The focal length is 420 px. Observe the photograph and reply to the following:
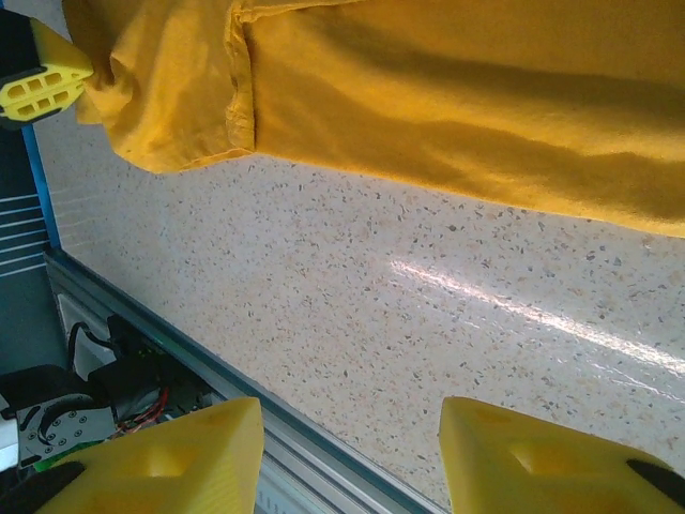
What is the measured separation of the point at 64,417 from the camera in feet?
1.253

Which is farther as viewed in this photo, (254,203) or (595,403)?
(254,203)

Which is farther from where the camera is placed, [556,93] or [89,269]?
[89,269]

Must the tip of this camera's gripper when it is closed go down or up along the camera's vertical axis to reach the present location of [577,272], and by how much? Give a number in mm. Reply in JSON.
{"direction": "up", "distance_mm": 30}

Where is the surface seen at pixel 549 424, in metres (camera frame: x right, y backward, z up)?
(0.037, -0.074, -0.029)

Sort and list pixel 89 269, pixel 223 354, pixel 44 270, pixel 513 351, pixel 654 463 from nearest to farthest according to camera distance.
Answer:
pixel 654 463 → pixel 513 351 → pixel 223 354 → pixel 89 269 → pixel 44 270

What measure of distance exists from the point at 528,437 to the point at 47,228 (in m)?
0.750

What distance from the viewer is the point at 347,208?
0.819ft

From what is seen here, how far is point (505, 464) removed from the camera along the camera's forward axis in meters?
0.062

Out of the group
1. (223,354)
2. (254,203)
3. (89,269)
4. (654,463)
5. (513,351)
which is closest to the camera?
(654,463)

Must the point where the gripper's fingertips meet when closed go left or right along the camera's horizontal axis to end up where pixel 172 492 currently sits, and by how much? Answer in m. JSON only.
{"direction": "left", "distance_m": 0.025}

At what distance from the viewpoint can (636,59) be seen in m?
0.145

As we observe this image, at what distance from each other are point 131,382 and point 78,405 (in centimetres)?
5.4

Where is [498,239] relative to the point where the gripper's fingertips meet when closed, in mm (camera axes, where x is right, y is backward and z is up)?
(72, -106, 45)

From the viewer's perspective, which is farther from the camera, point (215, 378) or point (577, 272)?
point (215, 378)

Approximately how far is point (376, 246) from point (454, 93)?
96 mm

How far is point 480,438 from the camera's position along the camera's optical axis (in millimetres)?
70

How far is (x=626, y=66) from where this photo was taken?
0.147m

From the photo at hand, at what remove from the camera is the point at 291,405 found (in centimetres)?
35.0

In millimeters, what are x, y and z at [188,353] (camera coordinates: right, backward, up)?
(-163, -438, -97)

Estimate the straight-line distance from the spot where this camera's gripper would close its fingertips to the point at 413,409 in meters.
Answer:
0.188

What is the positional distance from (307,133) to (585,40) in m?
0.142

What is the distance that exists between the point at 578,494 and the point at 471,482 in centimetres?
1.9

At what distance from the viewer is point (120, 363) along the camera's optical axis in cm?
45.6

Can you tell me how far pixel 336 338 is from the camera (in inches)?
11.45

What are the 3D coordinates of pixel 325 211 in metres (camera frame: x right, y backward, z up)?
(-0.011, -0.261, 0.031)

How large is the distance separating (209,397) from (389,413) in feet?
0.779
